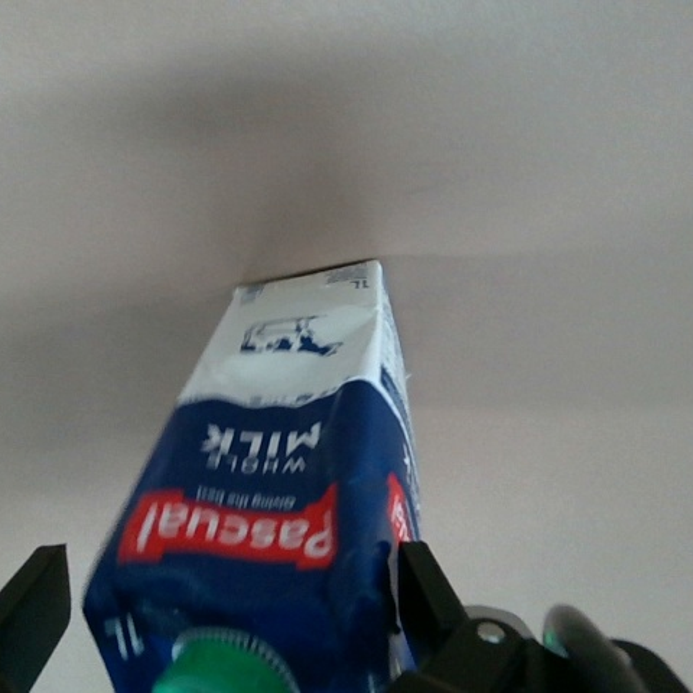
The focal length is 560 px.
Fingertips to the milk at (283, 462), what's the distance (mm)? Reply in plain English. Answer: Right now, the milk at (283, 462) is 33 mm from the gripper tips.
